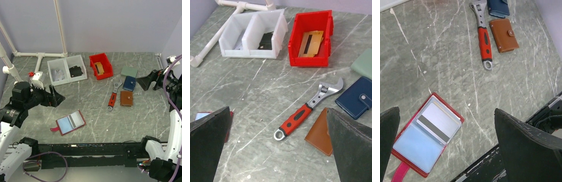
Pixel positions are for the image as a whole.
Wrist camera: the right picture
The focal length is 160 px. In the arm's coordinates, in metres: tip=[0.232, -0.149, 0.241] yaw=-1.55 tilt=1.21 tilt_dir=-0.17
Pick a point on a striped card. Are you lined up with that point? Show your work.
Striped card: at (438, 122)
Where the gripper would land if lowered straight down: (401, 125)
Gap right in the picture ≈ 0.079 m
Gap up in the picture ≈ 0.009 m
Picture right, in the arm's axes = (cos(yaw), sin(yaw)) = (cos(-1.55), sin(-1.55)) = (0.021, -1.000)
Picture up, in the arm's axes = (-sin(yaw), cos(yaw)) = (1.000, 0.021)
Move = gap right * picture right + gap up * picture up = 0.079 * (0.021, -1.000) + 0.009 * (1.000, 0.021) = (0.011, -0.079) m
Target = tip + move = (0.232, -0.149) + (0.011, -0.079) = (0.243, -0.228) m
Length of the move = sqrt(0.011^2 + (-0.079)^2) = 0.080 m
Lined up (within 0.02 m)? 0.080 >= 0.02, so no
